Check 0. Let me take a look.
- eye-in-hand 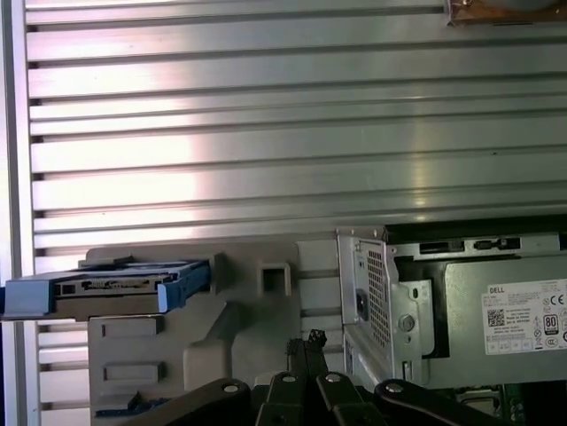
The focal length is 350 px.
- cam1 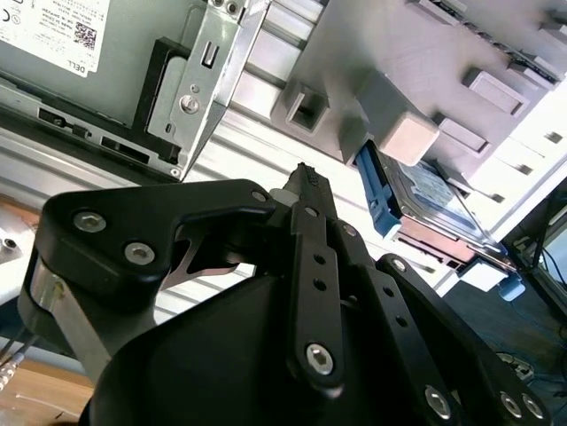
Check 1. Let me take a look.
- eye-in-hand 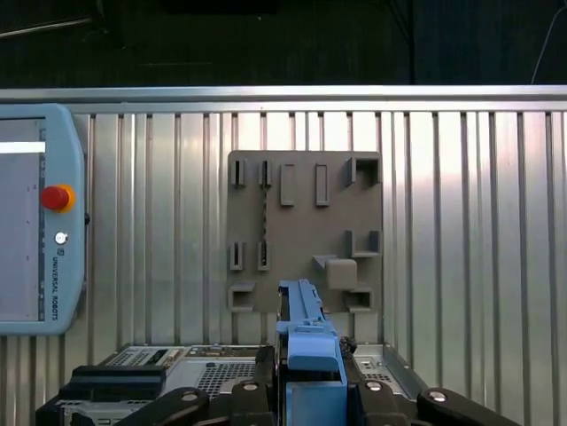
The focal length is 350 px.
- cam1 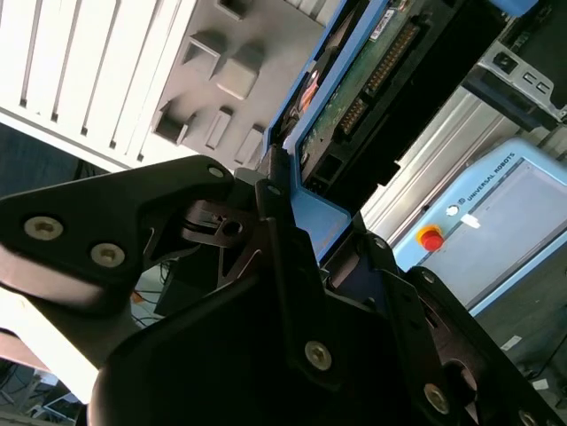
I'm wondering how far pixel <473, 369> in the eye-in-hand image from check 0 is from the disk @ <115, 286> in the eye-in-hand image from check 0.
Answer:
~223mm
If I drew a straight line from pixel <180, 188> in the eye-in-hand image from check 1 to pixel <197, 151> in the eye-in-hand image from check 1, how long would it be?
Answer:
~54mm
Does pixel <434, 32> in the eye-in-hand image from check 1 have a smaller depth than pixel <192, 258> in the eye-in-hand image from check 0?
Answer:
no
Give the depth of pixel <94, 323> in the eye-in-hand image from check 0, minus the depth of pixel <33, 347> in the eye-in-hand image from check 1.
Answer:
-124mm
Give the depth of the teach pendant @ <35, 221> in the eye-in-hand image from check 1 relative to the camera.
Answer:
~443mm
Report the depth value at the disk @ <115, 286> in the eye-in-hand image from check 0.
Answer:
~213mm
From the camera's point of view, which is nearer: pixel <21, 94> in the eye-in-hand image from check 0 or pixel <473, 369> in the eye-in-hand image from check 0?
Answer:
pixel <473, 369> in the eye-in-hand image from check 0
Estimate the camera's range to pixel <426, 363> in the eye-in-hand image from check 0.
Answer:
~209mm
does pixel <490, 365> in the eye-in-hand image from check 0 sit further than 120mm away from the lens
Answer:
yes
